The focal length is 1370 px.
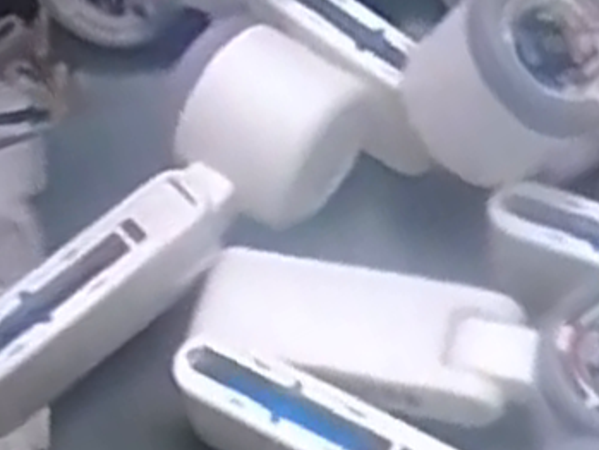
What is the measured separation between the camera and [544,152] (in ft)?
1.48

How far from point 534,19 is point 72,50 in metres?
0.18

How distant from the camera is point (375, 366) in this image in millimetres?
417

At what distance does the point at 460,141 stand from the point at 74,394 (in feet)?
0.49

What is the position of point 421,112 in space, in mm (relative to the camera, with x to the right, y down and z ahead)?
(40, -37, 452)

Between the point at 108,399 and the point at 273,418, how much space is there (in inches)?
2.74

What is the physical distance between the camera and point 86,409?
443 mm

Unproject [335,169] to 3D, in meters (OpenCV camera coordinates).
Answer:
(0.012, -0.019, 0.461)

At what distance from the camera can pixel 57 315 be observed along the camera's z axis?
416mm

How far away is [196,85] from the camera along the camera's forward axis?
444mm

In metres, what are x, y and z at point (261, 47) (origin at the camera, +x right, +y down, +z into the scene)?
(-0.012, -0.058, 0.453)

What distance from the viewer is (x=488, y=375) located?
1.351 feet

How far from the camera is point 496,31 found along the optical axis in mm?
415

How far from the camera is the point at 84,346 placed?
16.85 inches

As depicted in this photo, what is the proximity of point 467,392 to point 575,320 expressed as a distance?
4.0cm

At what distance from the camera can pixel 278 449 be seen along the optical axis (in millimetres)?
399

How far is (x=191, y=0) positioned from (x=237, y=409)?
0.523 feet
